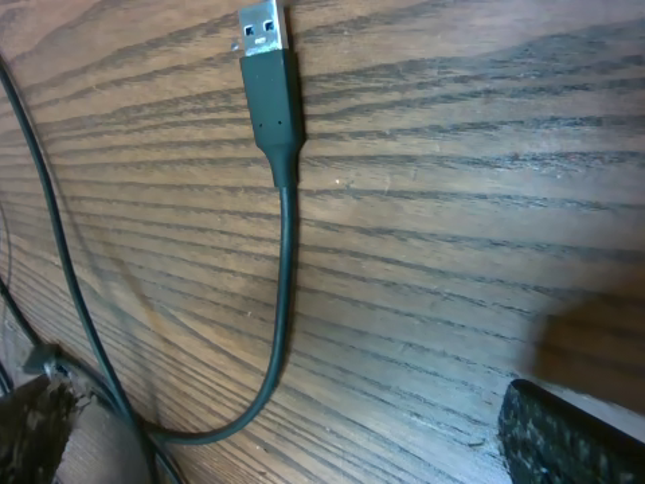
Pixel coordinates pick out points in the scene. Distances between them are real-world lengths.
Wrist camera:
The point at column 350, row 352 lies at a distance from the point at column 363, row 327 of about 0.011 m.
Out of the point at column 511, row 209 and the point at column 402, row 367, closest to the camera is the point at column 511, row 209.
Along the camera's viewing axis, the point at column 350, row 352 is 0.133 m out.
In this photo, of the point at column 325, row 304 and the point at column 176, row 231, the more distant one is the point at column 176, row 231.
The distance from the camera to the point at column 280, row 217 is 0.135 m.
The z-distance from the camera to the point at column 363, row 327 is 0.128 m.
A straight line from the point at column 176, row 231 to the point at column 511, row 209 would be 0.116 m long.
